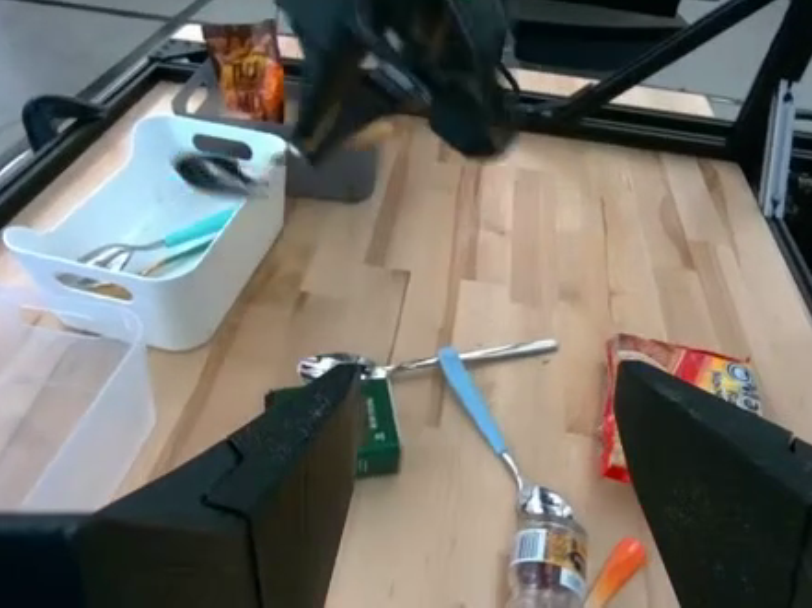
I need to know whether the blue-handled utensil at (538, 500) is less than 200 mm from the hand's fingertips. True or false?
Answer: false
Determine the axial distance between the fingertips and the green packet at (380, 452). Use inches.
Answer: approx. 8 in
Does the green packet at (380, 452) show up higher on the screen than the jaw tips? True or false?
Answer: false
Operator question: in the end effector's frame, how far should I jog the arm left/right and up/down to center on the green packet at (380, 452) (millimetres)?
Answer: left: 45 mm, down: 168 mm
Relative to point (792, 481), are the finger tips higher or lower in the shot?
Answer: higher
